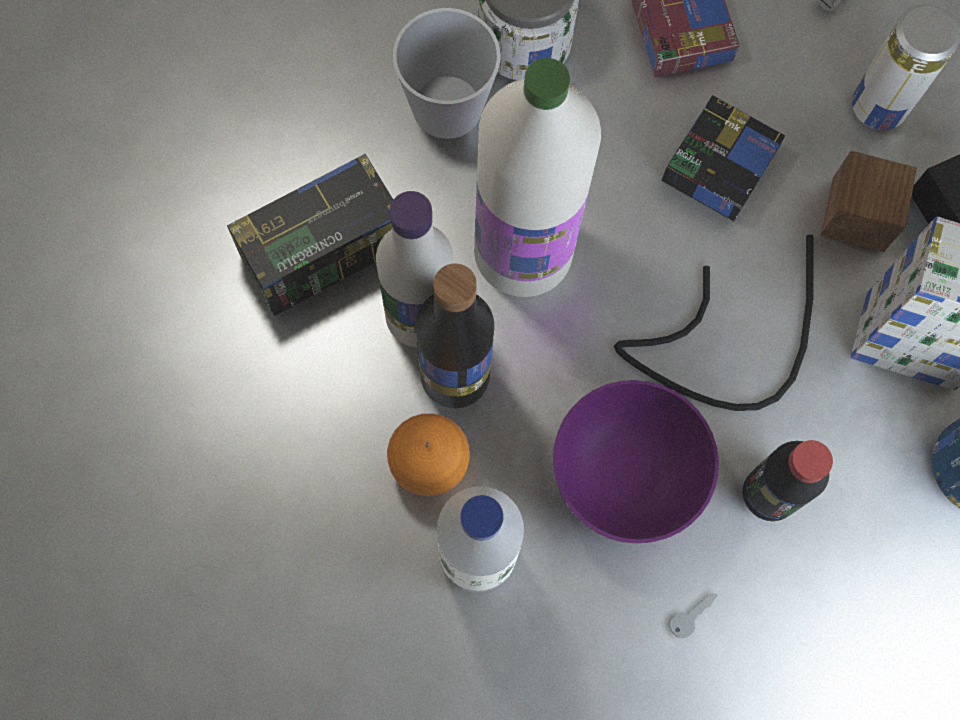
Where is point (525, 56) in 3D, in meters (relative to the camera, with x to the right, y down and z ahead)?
(0.040, -0.269, 1.154)

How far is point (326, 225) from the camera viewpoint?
1080mm

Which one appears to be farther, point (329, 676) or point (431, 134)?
point (431, 134)

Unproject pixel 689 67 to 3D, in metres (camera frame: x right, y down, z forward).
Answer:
(0.194, -0.271, 1.203)

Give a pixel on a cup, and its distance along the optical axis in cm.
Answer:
[446, 69], 118.8 cm

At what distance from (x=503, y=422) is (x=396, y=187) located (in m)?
0.237

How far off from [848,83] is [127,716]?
843mm

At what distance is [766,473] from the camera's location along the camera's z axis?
101.2 cm

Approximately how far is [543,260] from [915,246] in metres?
0.293

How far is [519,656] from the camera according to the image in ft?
3.460

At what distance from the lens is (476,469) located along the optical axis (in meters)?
1.098

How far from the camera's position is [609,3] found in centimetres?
122.7

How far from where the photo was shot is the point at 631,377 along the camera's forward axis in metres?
1.123

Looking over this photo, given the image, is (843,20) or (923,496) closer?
(923,496)

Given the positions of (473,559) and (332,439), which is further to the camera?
(332,439)

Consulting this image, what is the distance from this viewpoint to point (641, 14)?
120.2cm

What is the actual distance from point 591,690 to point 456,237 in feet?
1.334

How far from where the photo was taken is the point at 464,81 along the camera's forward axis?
119.7 centimetres
